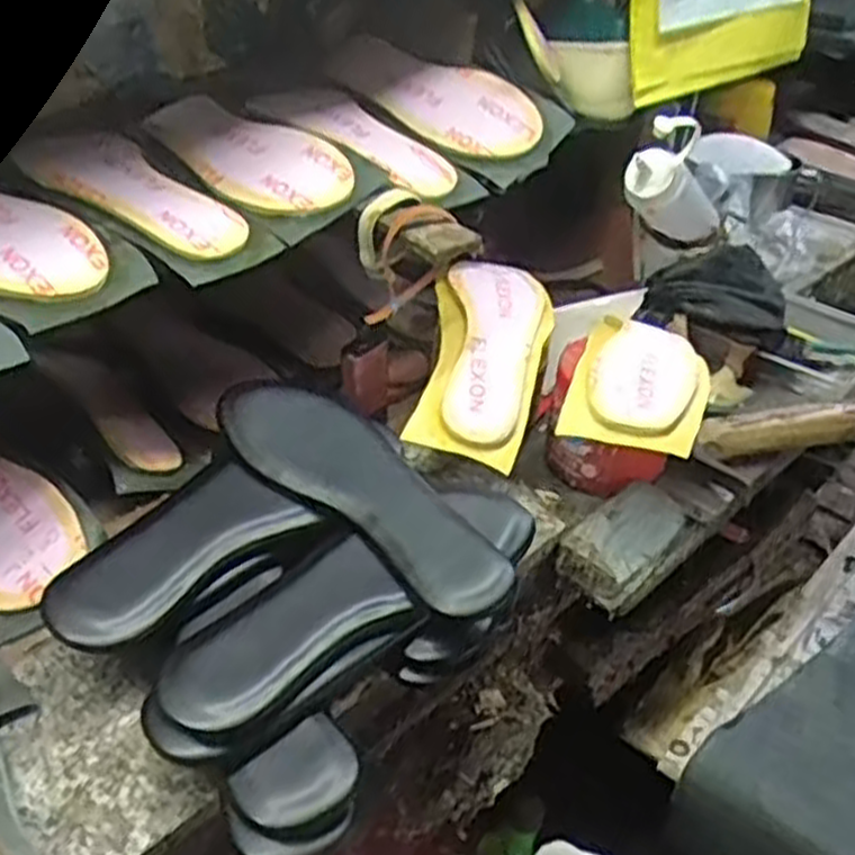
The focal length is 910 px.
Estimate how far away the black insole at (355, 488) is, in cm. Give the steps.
Opposite edges: (236, 387), (504, 597)
Real size: about 22.3 cm
Apparent size = sqrt((504 - 236)^2 + (597 - 387)^2) = 340 px
Depth = focal length * real size / apparent size = 910 * 22.3 / 340 = 59.7 cm
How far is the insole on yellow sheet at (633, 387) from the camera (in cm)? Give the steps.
Opposite edges: (573, 370), (706, 408)
Real size: about 10.4 cm
Apparent size = sqrt((706 - 573)^2 + (408 - 370)^2) = 138 px
Depth = focal length * real size / apparent size = 910 * 10.4 / 138 = 68.6 cm
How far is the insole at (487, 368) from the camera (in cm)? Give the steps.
Opposite edges: (505, 265), (453, 454)
Real size: about 15.4 cm
Apparent size = sqrt((505 - 453)^2 + (454 - 265)^2) = 196 px
Depth = focal length * real size / apparent size = 910 * 15.4 / 196 = 71.5 cm
